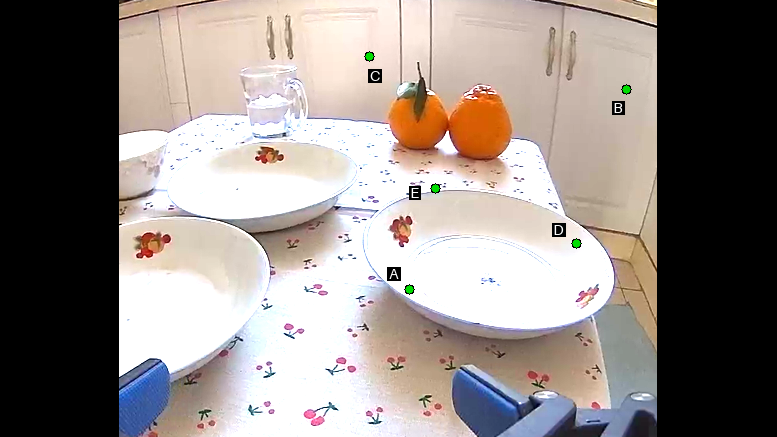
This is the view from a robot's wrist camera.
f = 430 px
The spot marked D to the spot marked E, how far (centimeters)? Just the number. 18.0
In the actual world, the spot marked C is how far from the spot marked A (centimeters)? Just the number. 109.5
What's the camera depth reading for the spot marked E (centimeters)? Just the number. 46.6
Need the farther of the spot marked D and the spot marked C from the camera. spot marked C
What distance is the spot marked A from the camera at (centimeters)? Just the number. 29.2
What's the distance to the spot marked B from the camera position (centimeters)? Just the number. 113.2
